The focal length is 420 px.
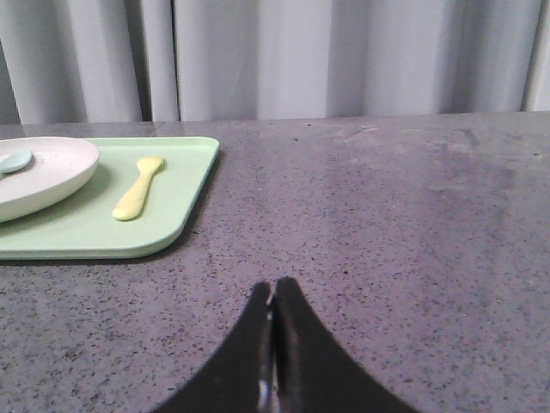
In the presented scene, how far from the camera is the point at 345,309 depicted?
249 millimetres

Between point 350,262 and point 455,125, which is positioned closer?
point 350,262

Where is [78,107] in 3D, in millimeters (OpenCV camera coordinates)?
(-316, -144, 696)

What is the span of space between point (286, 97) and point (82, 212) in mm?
384

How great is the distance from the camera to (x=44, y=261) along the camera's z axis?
1.007 feet

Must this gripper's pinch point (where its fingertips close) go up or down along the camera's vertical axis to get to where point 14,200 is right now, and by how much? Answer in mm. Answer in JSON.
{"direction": "up", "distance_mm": 29}

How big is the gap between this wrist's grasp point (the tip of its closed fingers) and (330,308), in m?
0.141

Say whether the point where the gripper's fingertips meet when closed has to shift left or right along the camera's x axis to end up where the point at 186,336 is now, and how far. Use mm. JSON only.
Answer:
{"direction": "left", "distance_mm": 50}

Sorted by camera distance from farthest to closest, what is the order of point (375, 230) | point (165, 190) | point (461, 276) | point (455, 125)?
point (455, 125) > point (165, 190) > point (375, 230) > point (461, 276)

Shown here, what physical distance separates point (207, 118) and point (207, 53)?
98mm

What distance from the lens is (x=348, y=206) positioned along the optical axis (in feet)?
1.217

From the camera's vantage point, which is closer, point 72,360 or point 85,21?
point 72,360

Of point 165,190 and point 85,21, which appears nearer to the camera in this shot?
point 165,190

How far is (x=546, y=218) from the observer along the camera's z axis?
341 mm

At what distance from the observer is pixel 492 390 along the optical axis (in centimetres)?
19.5

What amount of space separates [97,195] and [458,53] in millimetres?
540

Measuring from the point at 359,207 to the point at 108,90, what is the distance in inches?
18.46

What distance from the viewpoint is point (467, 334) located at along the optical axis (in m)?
0.228

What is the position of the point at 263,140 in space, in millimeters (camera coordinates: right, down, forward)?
(-12, -73, 556)

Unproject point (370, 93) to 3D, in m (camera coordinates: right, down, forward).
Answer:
(0.152, -0.160, 0.658)

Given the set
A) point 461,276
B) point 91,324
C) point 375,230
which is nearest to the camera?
point 91,324

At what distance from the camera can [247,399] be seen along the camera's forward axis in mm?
63

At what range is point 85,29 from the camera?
61.9 centimetres

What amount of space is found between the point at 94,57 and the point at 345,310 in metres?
0.566

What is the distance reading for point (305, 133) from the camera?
0.579 meters

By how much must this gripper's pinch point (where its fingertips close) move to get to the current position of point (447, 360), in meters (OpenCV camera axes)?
(0.084, 0.050, 0.096)

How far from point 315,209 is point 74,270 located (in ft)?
0.635
